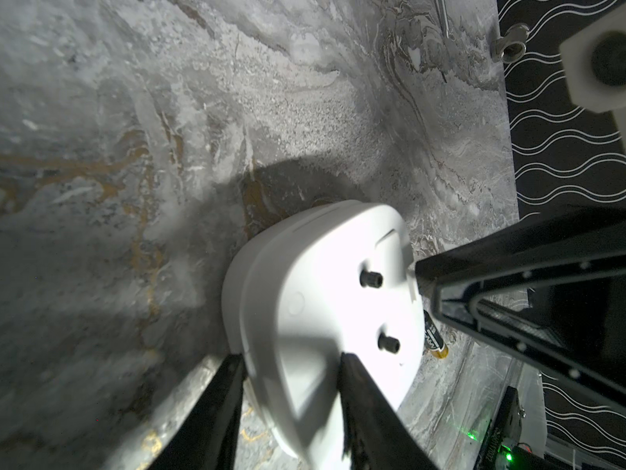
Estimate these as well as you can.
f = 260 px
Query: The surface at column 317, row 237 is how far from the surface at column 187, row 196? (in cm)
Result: Approximately 5.0 centimetres.
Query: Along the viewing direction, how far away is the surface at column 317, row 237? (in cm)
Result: Approximately 8.9 centimetres.
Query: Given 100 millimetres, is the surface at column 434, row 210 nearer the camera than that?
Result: No.
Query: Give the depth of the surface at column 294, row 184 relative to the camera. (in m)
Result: Approximately 0.128 metres.
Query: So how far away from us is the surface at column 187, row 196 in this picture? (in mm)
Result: Approximately 94 millimetres.
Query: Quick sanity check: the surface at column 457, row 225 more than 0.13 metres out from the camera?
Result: Yes.
